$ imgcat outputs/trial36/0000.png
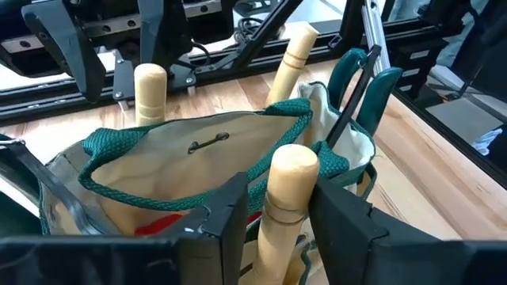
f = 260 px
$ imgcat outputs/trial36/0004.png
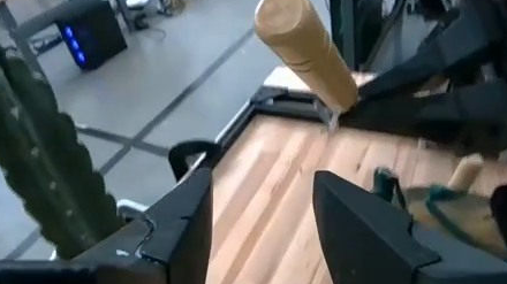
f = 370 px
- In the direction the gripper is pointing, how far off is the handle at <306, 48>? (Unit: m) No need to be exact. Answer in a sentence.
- In the gripper's forward direction, the gap from the tips to the handle at <306, 48> measures 0.02m.
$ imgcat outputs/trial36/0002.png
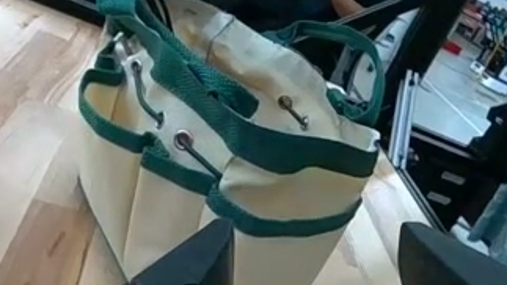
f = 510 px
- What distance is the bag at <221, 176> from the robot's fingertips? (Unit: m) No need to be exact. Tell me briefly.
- Measured from the fingertips, the bag at <221, 176> is 0.14m away.
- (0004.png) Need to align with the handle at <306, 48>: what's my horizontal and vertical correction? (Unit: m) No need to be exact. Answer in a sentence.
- For the TCP to aim directly at the handle at <306, 48>, the required in-plane correction is 0.01m to the right and 0.04m up.
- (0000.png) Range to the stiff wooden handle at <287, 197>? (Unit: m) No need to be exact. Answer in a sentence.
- The estimated depth of the stiff wooden handle at <287, 197> from the camera is 0.09m.
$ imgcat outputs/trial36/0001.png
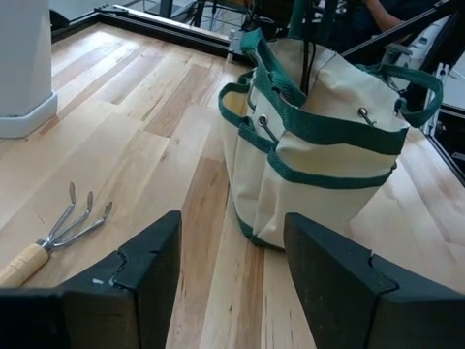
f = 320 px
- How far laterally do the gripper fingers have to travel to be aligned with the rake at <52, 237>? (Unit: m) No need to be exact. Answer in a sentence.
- For the fingers to line up with the rake at <52, 237>, the hand should shift 0.13m to the left.
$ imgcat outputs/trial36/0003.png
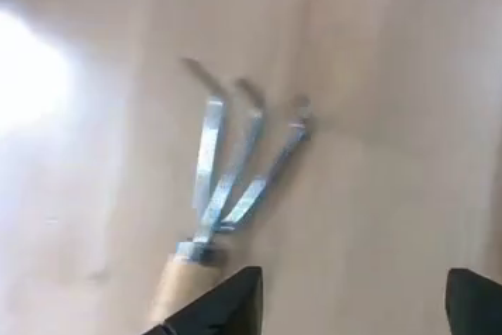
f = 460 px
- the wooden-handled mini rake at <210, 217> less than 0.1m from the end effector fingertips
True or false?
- True
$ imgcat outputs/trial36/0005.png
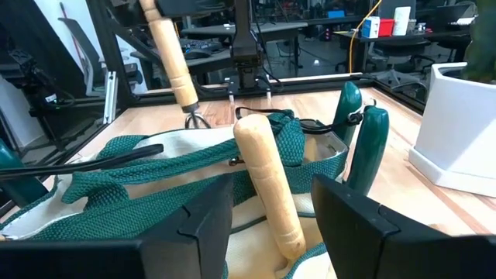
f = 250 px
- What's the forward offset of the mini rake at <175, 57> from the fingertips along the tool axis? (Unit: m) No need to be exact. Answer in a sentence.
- Ignoring sideways offset, the mini rake at <175, 57> is ahead of the fingertips along the tool axis by 0.10m.
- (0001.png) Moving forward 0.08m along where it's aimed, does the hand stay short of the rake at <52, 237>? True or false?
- True
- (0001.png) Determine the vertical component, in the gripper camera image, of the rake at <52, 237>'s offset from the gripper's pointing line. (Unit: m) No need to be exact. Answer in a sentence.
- The TCP, moving up or down in the tool frame to center on the rake at <52, 237>, needs to go 0.07m down.
